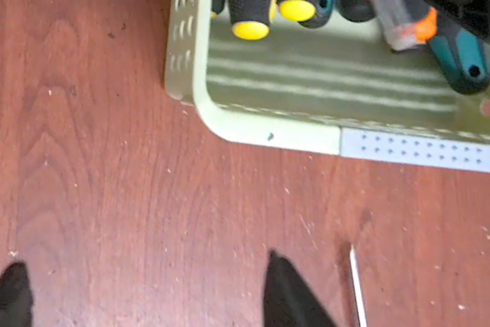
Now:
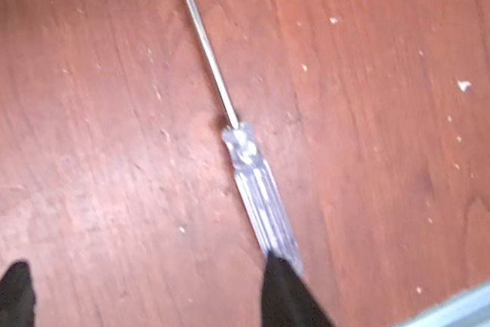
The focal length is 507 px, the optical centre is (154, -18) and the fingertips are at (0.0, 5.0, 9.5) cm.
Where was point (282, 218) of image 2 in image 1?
out of view
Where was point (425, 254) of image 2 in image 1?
out of view
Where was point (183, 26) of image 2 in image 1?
[339, 280]
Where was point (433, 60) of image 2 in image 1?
out of view
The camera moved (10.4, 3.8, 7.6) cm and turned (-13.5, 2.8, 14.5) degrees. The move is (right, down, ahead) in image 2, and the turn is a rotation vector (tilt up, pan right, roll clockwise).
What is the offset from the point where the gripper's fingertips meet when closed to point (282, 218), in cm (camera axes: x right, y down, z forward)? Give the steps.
Same point in image 1: out of view, so can't triangulate
Estimated depth: about 24.2 cm
Right of the camera: about 6.1 cm
Down from the camera: about 10.5 cm
Offset = (right, down, depth) - fingertips = (6.1, 10.5, 24.2) - (0.0, 5.0, 9.5) = (6.1, 5.5, 14.7) cm
Between the fingers? no
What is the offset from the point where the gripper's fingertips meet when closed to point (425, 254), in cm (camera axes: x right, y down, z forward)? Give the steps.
Same point in image 1: out of view, so can't triangulate
Estimated depth: about 27.6 cm
Right of the camera: about 14.8 cm
Down from the camera: about 13.8 cm
Offset = (right, down, depth) - fingertips = (14.8, 13.8, 27.6) - (0.0, 5.0, 9.5) = (14.8, 8.8, 18.1) cm
Between the fingers? no
